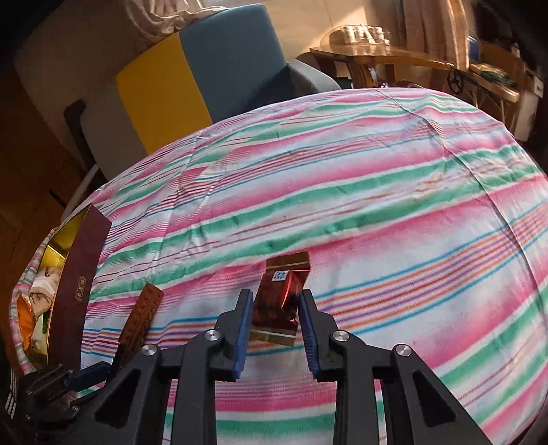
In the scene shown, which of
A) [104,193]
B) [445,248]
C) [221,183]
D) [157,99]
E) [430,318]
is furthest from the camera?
[157,99]

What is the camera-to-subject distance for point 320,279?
14.0 cm

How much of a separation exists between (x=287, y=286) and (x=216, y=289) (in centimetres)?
6.4

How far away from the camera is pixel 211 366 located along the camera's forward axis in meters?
0.07

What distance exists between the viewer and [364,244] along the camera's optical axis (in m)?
0.14

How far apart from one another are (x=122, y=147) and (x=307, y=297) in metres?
1.18

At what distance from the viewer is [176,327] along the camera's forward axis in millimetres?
145

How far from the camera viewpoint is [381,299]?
119 millimetres

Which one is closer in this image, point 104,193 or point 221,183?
point 221,183

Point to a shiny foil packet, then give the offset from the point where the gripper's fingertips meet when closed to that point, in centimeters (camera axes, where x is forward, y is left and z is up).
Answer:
(281, 301), offset (-1.4, -0.3, 0.2)

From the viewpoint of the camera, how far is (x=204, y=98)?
2.300ft

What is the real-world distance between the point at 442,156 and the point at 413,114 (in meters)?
0.10

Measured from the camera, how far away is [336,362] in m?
0.07

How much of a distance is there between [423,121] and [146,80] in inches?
40.14

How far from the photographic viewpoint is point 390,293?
0.391 ft

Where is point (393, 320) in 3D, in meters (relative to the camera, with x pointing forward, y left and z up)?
(0.109, -0.074, -0.050)

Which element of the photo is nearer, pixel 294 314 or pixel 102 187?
pixel 294 314

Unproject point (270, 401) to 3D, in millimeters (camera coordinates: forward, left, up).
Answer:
(100, 2, -98)
